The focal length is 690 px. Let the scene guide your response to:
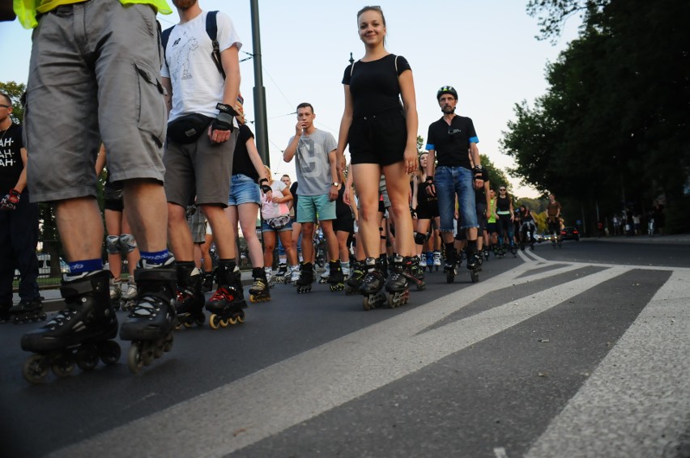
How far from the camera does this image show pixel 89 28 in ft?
10.2

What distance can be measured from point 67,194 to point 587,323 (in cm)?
267

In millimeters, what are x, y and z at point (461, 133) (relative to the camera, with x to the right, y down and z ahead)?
(1534, -1256, 9117)

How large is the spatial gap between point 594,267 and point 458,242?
311 centimetres

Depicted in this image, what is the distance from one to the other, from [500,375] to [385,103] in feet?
12.3

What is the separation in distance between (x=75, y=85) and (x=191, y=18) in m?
1.94

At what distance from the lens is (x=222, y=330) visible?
4.34 meters

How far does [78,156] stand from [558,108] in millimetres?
45563

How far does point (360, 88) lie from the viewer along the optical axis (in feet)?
19.3

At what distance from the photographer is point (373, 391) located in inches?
89.5

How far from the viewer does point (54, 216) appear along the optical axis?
10.4 ft

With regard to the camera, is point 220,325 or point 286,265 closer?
point 220,325

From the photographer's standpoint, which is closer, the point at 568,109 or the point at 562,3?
the point at 562,3

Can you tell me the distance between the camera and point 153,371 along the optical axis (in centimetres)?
286

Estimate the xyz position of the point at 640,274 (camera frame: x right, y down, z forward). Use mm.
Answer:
(3042, 472, 7117)

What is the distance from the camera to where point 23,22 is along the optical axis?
3045mm

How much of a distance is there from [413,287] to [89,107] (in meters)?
5.10

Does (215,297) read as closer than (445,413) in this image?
No

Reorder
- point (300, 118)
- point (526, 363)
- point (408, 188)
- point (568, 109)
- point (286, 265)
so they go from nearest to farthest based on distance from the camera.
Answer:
point (526, 363) < point (408, 188) < point (300, 118) < point (286, 265) < point (568, 109)

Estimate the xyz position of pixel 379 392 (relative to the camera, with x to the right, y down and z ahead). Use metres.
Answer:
(0.11, 0.53, 2.26)

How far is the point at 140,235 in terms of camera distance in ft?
10.5

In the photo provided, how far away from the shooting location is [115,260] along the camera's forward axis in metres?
7.57

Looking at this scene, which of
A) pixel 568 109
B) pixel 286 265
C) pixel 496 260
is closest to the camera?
pixel 286 265
